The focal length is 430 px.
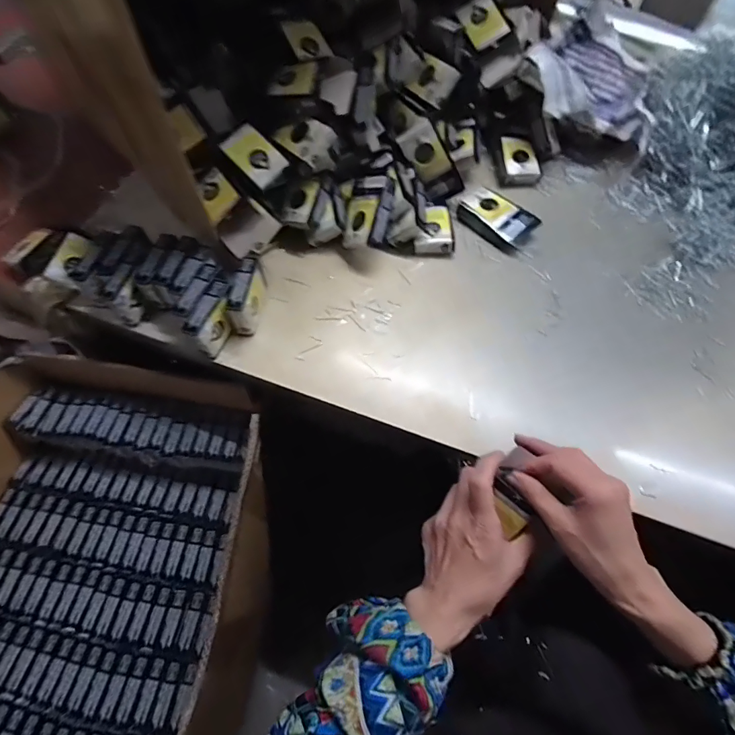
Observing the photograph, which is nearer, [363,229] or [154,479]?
[363,229]

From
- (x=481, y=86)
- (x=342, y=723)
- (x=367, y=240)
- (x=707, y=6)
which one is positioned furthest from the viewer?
(x=707, y=6)

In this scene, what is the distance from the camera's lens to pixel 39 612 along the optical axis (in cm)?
53.4

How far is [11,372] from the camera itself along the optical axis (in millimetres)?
574

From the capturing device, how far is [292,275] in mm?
547

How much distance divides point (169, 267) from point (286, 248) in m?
0.145

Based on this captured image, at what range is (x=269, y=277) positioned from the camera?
1.784 ft

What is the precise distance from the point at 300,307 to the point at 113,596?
0.433 m

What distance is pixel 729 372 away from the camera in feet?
1.531

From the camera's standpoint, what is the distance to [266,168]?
19.37 inches

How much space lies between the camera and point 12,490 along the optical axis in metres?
0.597

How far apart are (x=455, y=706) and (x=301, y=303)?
0.466 meters

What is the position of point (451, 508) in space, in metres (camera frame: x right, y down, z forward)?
(0.074, 0.125, 0.380)

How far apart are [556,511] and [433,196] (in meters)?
0.425

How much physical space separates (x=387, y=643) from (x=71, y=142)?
2.702 ft

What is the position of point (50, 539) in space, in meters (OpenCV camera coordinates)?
(-0.423, 0.229, 0.572)

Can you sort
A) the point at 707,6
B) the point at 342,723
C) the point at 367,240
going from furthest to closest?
the point at 707,6
the point at 367,240
the point at 342,723

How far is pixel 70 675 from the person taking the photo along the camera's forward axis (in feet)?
1.649

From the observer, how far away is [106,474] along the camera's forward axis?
602 mm

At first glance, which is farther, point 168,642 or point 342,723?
point 168,642

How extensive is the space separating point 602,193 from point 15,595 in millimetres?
929

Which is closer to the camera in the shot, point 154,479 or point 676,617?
point 676,617

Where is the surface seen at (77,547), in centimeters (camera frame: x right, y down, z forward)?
(-38.3, 23.8, 56.6)
